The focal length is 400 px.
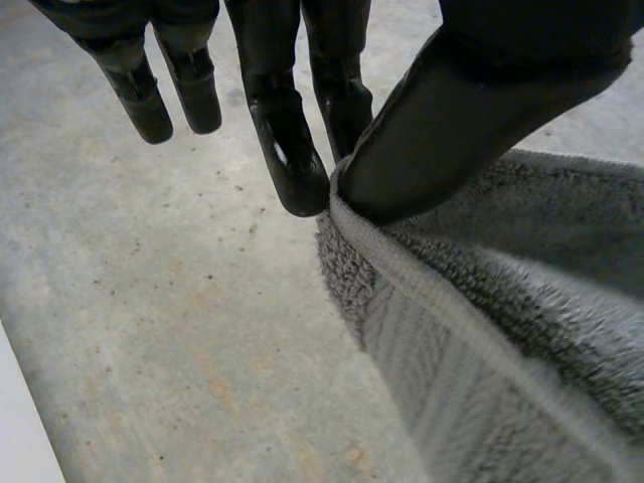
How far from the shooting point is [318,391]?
54.9 centimetres

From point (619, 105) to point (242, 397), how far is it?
853mm

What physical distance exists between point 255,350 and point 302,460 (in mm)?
160

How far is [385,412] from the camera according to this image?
1.754ft

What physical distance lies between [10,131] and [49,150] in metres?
0.109

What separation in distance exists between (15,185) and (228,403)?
58.0 centimetres

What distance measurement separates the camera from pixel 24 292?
63.1 cm

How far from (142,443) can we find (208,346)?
15.0 centimetres

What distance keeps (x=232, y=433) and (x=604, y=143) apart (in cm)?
78.9

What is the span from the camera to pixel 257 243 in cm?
65.2

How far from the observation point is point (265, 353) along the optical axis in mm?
575

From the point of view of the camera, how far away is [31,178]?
2.405 feet

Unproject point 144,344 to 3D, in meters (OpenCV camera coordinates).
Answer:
(-0.267, 0.149, 0.588)

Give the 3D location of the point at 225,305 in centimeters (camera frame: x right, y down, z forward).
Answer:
(-14.9, 9.3, 60.9)

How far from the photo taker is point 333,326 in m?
0.588

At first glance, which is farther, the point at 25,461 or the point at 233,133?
the point at 233,133

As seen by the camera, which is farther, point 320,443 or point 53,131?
point 53,131

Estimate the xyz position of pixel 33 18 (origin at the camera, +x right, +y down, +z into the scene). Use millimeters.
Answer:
(-687, -539, 933)

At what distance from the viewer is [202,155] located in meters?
0.735

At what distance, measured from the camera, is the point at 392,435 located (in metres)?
0.521
